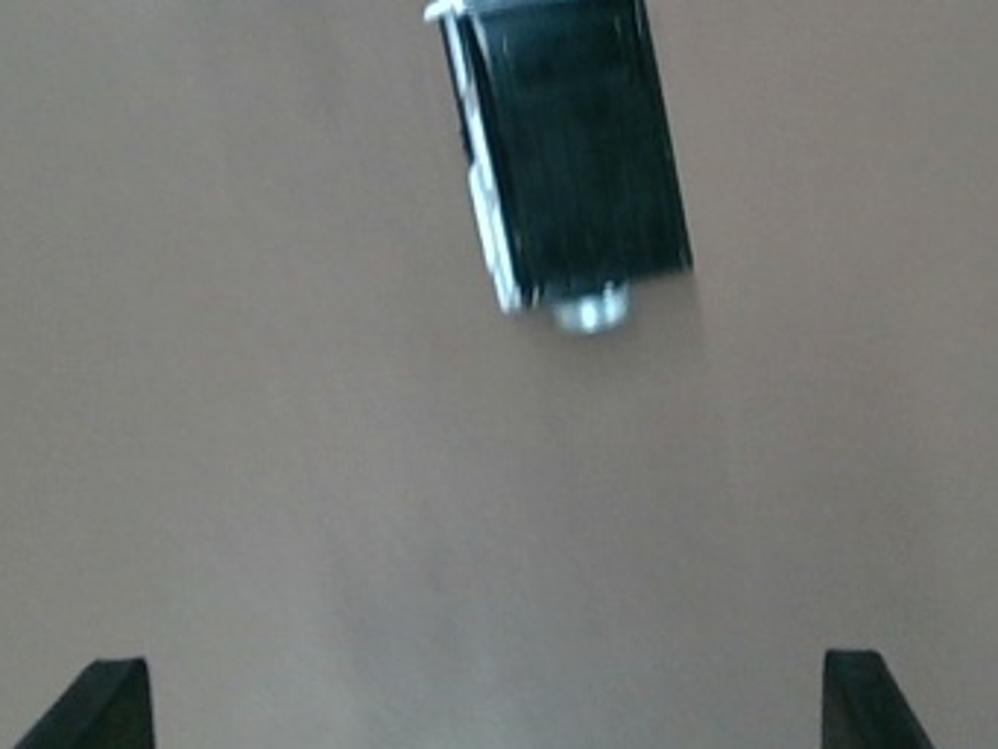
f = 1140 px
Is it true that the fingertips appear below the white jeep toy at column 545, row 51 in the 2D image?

yes

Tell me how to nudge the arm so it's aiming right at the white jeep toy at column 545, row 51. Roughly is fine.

right by 0 inches, up by 4 inches

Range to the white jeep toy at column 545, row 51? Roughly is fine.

~10 inches

